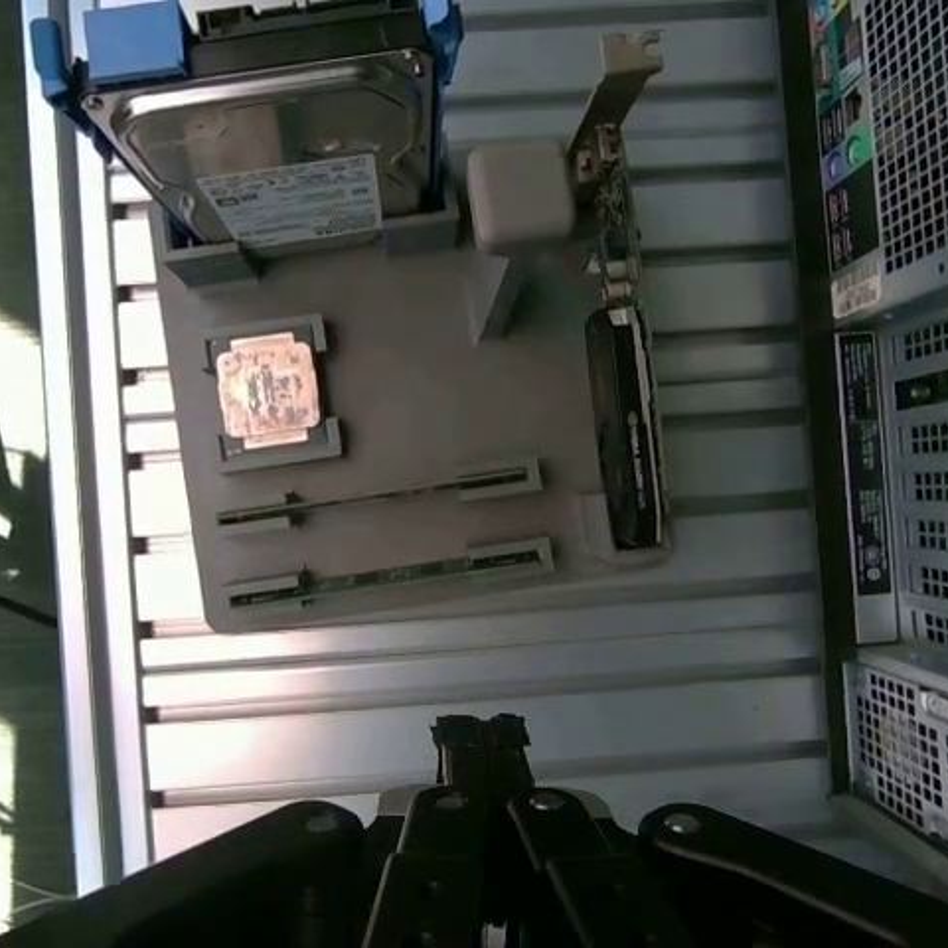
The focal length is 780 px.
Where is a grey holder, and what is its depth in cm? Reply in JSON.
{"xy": [419, 378], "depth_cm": 36.0}
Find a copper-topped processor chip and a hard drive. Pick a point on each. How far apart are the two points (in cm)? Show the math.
Copper-topped processor chip: at (273, 386), depth ~ 34.6 cm
Hard drive: at (279, 117), depth ~ 23.2 cm
Difference across the image ~ 7.1 cm
Depth difference = 34.6 - 23.2 = 11.4 cm
Straight-line distance = sqrt(difference across the image**2 + depth difference**2) = sqrt(7.1**2 + 11.4**2) = 13.4 cm
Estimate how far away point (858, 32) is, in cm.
31.7
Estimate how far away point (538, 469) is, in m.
0.339
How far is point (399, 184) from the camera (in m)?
0.295
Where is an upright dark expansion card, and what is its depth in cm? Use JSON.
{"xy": [627, 425], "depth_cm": 28.9}
